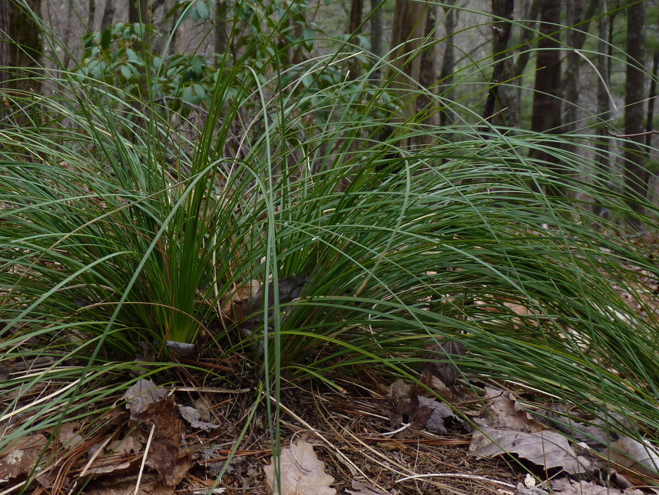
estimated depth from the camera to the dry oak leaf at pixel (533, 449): 92 cm
